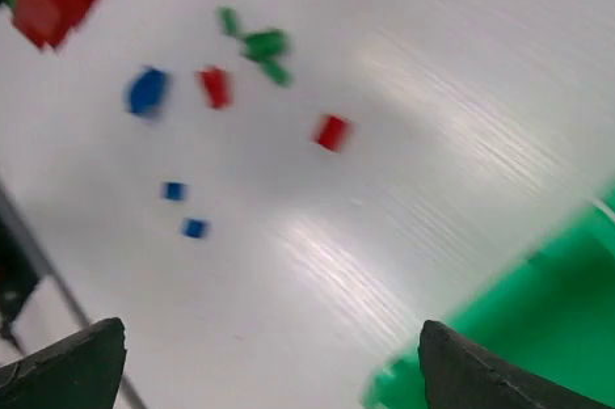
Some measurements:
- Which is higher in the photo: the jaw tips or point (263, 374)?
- the jaw tips
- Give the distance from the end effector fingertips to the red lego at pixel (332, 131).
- around 275 millimeters
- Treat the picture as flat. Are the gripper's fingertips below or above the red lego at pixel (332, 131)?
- below
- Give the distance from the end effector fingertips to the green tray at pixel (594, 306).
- around 236 millimeters
